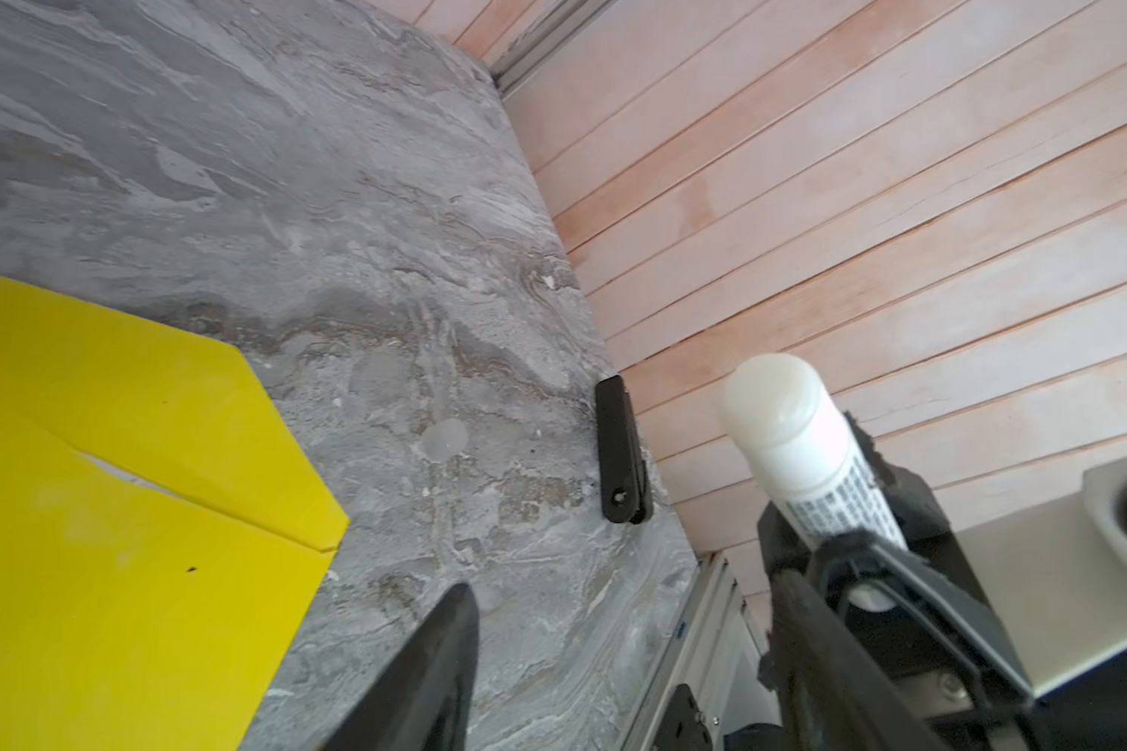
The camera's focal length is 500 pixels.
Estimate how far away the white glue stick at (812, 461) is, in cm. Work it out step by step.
Actual size: about 2.4 cm
Edge pixels: (764, 490), (854, 437)
Size in pixels = sqrt((854 - 764)^2 + (490 - 437)^2) = 104 px
Distance from the camera = focal length * actual size / size in pixels = 500 * 2.4 / 104 = 11.5 cm
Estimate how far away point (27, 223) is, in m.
0.243
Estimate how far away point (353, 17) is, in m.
0.505
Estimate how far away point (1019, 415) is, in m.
0.575
